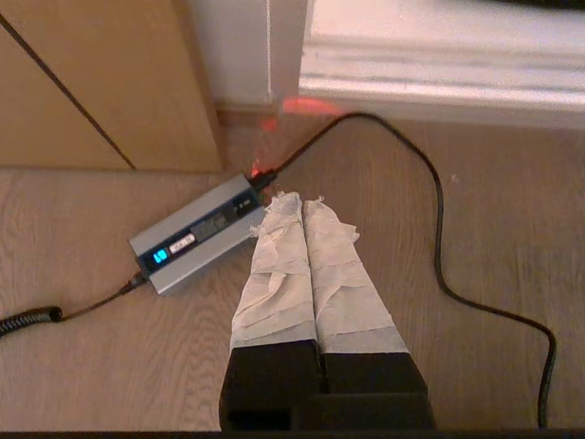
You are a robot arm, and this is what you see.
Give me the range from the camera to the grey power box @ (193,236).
I'd estimate 64.2 cm.

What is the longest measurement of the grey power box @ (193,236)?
I'd guess 22.2 cm.

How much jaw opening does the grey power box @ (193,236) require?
I'd estimate 10.1 cm.

